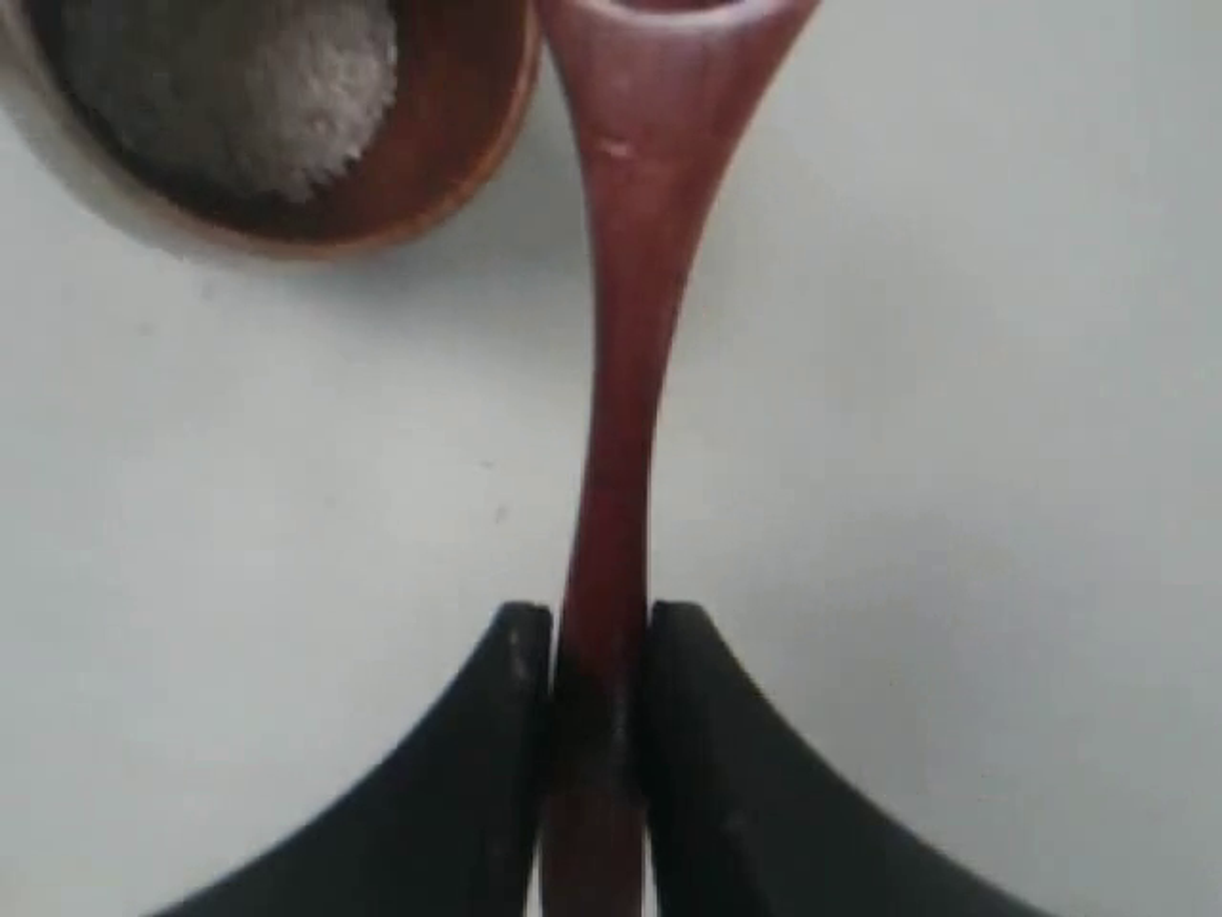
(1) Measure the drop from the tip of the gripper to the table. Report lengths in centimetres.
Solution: 11.3
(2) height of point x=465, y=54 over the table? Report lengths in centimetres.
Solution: 6.3
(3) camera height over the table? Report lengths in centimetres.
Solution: 21.1
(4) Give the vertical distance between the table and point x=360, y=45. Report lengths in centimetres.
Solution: 2.9
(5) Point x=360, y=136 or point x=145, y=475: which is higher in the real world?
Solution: point x=360, y=136
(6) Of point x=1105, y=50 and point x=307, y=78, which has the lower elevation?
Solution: point x=1105, y=50
